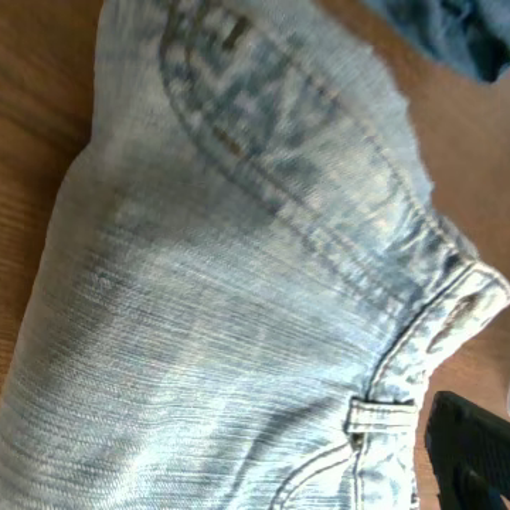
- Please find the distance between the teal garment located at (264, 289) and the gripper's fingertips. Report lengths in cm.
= 4.3
